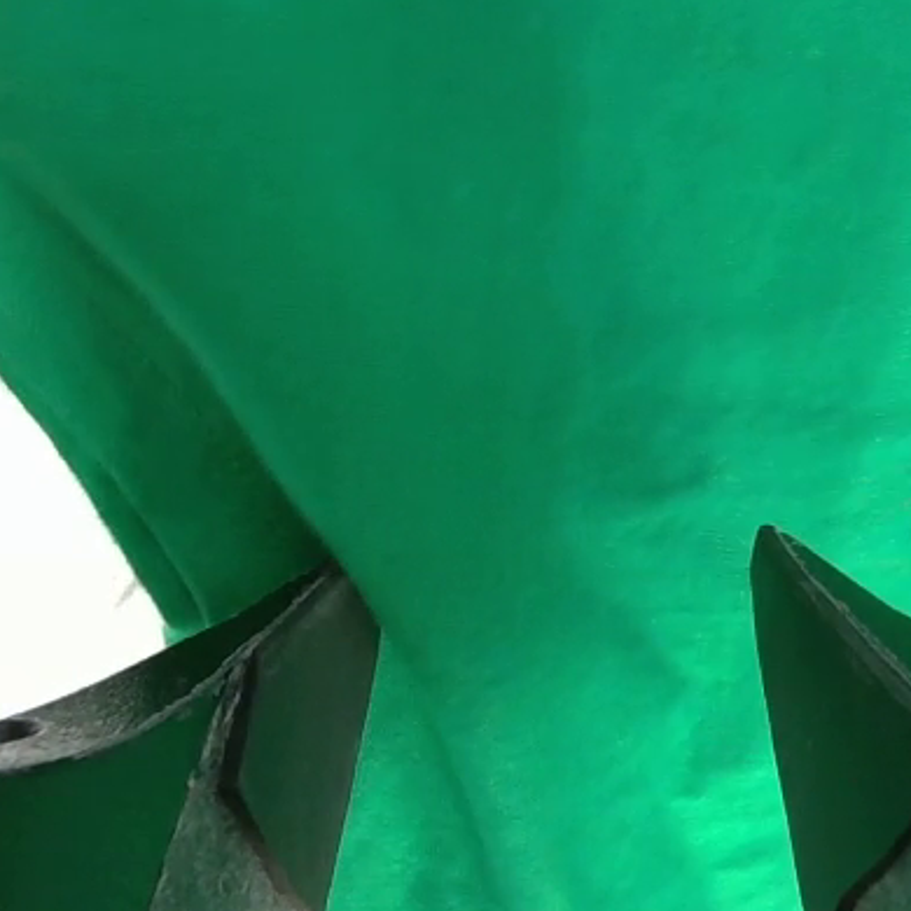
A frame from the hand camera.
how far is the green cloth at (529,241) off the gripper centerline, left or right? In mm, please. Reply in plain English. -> From here, 4mm to the left.
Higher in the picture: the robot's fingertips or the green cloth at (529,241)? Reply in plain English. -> In the picture, the green cloth at (529,241) appears higher than the robot's fingertips.
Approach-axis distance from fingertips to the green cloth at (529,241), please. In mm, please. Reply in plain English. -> Still 22mm.
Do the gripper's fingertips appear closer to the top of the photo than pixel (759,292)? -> No.
